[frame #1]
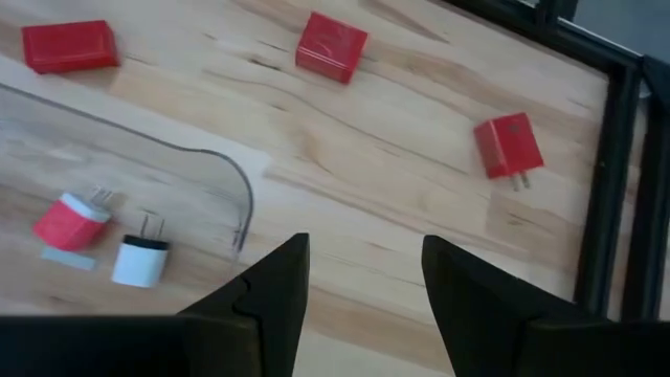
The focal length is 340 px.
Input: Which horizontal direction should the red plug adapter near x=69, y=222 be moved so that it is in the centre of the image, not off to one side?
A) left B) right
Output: B
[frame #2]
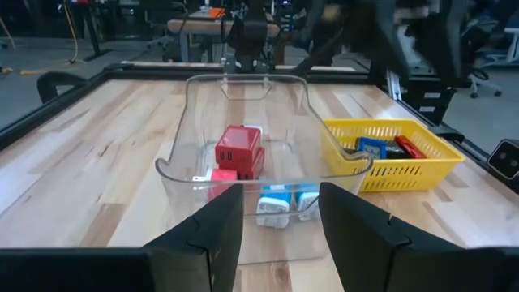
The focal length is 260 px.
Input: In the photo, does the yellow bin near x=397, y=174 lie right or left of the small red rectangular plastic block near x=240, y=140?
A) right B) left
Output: A
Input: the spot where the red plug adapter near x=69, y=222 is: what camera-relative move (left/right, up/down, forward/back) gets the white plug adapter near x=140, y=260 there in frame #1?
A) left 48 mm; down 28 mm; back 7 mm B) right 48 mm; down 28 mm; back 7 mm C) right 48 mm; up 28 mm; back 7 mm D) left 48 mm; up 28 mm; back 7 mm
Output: D
